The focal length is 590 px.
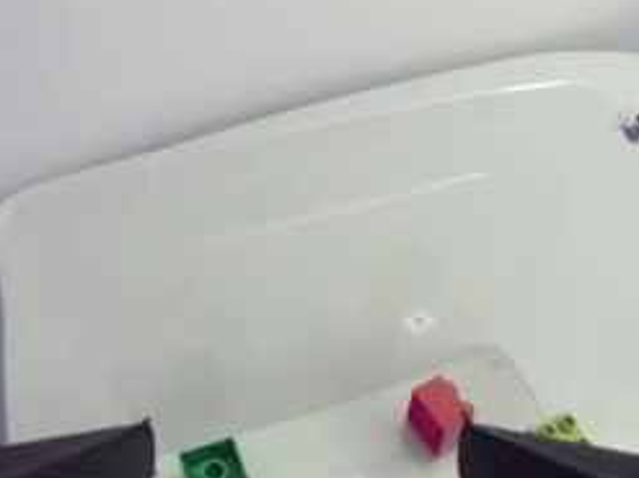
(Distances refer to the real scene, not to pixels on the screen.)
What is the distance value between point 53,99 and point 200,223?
296 mm

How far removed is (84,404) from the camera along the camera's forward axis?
21.7 cm

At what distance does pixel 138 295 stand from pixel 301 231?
73mm

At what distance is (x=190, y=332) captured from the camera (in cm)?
25.5

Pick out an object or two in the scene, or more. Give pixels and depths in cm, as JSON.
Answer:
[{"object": "container", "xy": [404, 226], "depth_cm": 26.8}]

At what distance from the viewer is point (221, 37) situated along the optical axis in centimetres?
48.3

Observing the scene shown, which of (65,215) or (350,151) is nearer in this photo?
(65,215)

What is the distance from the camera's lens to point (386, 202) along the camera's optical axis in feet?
0.84

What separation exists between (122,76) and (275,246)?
295 millimetres

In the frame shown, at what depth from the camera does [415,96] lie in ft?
1.88

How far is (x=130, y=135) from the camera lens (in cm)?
50.1

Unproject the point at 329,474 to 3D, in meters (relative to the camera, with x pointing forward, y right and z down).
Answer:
(0.301, 0.006, 0.128)

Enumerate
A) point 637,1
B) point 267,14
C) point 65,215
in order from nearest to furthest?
point 65,215, point 267,14, point 637,1

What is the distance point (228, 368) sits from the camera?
0.28 meters

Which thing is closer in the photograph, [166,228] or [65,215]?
[65,215]

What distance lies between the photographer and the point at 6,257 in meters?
0.18

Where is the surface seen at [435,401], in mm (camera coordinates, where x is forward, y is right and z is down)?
(299, 62, 86)

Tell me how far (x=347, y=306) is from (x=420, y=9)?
396 millimetres
